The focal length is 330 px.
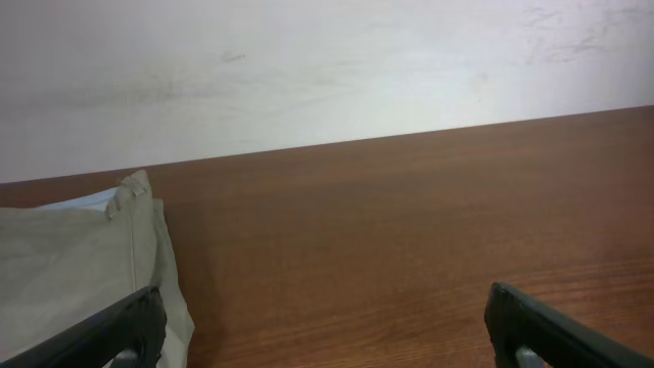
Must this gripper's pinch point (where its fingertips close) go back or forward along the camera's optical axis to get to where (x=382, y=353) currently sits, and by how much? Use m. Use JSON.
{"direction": "forward", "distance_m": 0.168}

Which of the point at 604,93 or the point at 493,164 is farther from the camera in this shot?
the point at 604,93

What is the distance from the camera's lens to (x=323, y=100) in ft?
1.977

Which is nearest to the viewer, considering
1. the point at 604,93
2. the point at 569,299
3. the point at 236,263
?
the point at 569,299

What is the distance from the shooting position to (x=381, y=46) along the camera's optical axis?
57.4 centimetres

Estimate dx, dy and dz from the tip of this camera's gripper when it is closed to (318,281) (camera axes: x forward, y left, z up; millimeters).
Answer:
(239, 9, -64)

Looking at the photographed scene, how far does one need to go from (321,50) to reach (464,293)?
43.9 cm

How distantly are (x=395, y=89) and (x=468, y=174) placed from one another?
215mm

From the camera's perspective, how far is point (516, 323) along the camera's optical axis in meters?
0.080

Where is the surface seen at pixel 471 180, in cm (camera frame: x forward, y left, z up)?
(48.6, -21.0, 0.7)

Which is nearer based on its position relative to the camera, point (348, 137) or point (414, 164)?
point (414, 164)

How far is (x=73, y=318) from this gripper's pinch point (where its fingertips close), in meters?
0.241

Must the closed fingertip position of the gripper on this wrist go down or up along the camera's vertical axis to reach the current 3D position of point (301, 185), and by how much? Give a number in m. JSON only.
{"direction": "up", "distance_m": 0.033}

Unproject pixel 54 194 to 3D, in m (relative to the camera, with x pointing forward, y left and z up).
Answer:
(0.531, 0.442, -0.016)

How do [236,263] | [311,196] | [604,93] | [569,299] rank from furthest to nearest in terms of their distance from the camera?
[604,93]
[311,196]
[236,263]
[569,299]

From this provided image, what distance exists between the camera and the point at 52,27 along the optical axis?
0.488 m

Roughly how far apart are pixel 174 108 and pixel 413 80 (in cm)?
42.9

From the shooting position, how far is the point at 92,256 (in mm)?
289

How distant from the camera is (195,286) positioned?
0.338 m

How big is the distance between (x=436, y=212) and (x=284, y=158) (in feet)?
0.926

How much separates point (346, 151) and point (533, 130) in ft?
1.205

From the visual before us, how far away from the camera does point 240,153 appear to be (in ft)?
2.053

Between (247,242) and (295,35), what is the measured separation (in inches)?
13.86

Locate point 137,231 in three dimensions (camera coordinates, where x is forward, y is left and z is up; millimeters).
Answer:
(320, 185, -45)

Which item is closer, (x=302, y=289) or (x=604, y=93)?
(x=302, y=289)

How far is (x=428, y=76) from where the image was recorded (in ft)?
2.008

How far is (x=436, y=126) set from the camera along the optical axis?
663mm
